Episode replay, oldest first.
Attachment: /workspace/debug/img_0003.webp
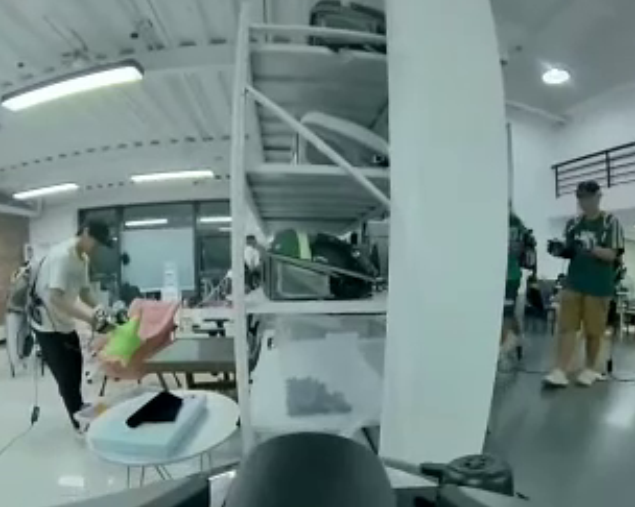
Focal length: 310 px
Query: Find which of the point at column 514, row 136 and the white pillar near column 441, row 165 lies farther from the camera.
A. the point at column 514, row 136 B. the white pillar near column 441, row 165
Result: A
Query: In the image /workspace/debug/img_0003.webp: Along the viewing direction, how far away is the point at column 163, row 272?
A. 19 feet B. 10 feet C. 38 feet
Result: A
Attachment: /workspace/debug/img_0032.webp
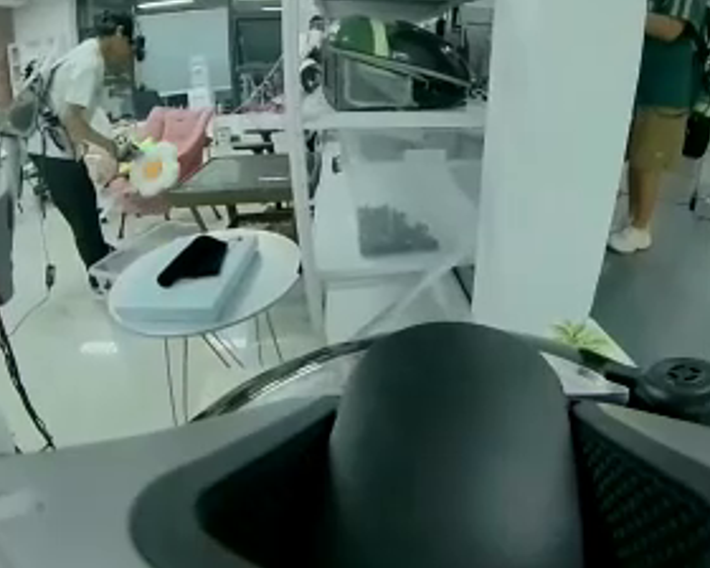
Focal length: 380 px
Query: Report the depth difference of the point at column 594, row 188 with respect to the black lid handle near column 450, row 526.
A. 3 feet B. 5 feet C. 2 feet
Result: C
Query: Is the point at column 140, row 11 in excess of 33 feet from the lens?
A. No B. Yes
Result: A
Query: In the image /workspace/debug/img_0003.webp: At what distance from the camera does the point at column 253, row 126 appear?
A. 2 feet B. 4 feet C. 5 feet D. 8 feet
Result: C
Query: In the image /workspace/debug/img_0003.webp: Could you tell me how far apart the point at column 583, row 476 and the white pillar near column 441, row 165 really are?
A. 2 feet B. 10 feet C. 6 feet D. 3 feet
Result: C
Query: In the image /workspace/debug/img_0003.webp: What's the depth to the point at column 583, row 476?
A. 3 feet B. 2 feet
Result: A
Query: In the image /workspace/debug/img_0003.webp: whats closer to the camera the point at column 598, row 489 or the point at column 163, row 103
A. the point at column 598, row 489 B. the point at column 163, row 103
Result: A
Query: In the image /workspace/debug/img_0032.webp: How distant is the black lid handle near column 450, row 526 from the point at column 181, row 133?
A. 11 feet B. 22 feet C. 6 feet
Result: A
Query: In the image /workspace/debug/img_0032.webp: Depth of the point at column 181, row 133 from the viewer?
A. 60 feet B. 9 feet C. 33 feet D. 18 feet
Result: B
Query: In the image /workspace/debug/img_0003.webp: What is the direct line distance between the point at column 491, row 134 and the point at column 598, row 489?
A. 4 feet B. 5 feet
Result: B
